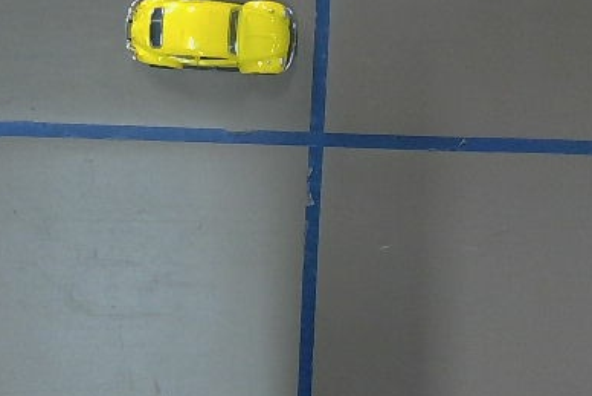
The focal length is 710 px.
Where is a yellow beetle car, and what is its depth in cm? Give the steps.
Pixel: (177, 32)
Edge pixels: (128, 30), (297, 38)
Apparent size = √((297 − 128)² + (38 − 30)²) = 169 px
Real size ≈ 11.3 cm
Depth = focal length × real size / apparent size = 710 × 11.3 / 169 = 47.5 cm
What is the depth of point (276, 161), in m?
0.493
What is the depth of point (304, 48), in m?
0.487
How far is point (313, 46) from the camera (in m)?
0.487
